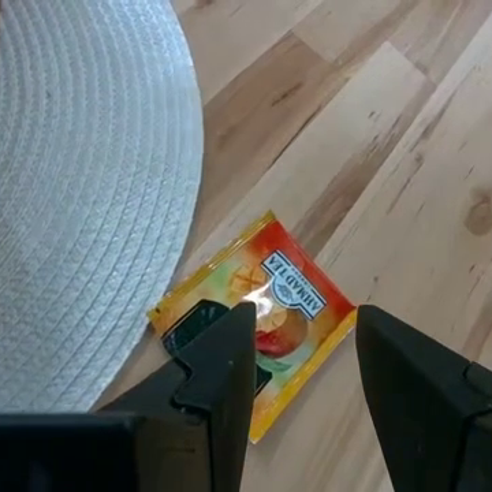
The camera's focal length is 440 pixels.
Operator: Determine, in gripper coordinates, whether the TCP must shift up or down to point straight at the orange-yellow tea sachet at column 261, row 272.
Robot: down
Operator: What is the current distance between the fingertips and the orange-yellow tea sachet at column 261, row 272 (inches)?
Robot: 3.5
